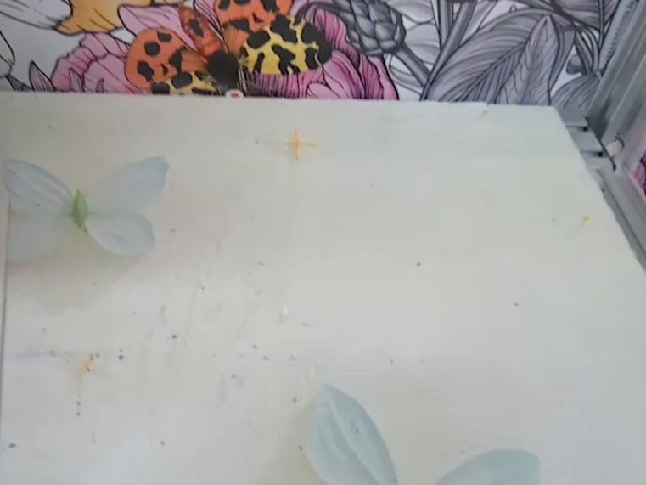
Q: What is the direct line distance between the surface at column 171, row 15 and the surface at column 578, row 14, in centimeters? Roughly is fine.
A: Measured in 3D, the distance from the surface at column 171, row 15 to the surface at column 578, row 14 is 29 cm.
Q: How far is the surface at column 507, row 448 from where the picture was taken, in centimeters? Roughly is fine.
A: Seen from the camera, the surface at column 507, row 448 lies at a depth of 26 cm.
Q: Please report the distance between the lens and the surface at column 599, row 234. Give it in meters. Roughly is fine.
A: Seen from the camera, the surface at column 599, row 234 lies at a depth of 0.36 m.
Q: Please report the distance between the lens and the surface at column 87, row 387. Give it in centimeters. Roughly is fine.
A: From the lens, the surface at column 87, row 387 is about 26 cm away.
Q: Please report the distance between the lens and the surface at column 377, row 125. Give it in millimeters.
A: The distance from the camera to the surface at column 377, row 125 is 415 mm.
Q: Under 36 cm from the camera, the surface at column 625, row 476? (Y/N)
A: Y
